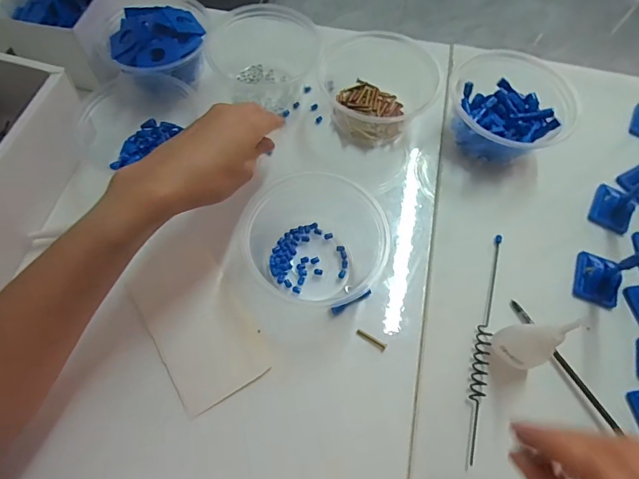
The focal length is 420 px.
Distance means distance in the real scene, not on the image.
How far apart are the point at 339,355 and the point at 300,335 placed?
0.035 m

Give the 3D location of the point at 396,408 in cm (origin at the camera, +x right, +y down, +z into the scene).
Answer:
(5.9, 13.3, 33.1)

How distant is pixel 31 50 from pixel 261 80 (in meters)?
0.234

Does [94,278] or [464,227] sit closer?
[94,278]

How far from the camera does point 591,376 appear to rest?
1.161ft

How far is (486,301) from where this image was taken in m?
0.370

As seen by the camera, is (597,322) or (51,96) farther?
(597,322)

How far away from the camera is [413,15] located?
156.9 cm

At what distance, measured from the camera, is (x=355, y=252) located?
1.237ft

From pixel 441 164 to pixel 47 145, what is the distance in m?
0.366

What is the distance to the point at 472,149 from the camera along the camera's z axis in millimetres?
416

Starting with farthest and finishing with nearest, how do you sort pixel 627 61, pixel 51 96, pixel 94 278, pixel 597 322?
1. pixel 627 61
2. pixel 597 322
3. pixel 51 96
4. pixel 94 278

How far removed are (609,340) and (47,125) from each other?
0.507 meters

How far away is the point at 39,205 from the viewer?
356 mm

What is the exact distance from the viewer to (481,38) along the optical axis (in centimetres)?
149.1

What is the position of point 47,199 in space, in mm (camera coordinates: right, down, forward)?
(-249, -37, 362)

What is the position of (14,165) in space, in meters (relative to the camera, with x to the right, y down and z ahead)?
(-0.244, -0.059, 0.314)

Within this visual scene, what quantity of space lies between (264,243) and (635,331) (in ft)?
1.058

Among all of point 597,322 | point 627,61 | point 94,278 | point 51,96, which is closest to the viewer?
point 94,278

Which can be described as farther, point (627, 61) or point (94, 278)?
point (627, 61)

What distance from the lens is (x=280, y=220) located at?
1.249 feet

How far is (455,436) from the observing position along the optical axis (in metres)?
0.324

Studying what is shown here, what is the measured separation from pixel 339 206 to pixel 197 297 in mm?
151
